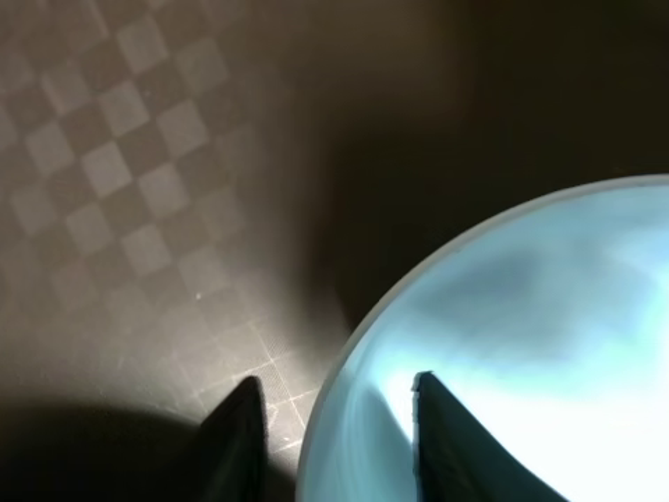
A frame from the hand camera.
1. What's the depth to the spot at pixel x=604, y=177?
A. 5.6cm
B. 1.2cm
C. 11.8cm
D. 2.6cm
C. 11.8cm
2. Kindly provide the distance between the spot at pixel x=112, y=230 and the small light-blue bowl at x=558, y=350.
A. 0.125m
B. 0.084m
A. 0.125m
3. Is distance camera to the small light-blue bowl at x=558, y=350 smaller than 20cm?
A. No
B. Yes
B. Yes
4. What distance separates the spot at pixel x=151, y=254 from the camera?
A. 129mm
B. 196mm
A. 129mm
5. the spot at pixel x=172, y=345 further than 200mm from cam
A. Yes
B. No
B. No
